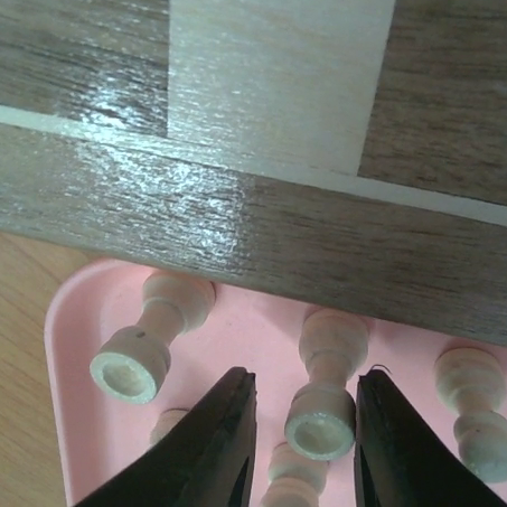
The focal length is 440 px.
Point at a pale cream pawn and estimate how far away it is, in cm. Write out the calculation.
Location: (469, 375)
Edge pixels: (459, 350), (503, 480)
Span in pixels = √((503 − 459)² + (480 − 350)²) = 137 px
Real span ≈ 2.8 cm
Distance from the camera = focal length × real span ÷ span in pixels = 440 × 2.8 ÷ 137 = 9.0 cm
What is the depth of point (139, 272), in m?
0.105
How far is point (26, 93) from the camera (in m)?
0.071
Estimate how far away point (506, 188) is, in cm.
6.5
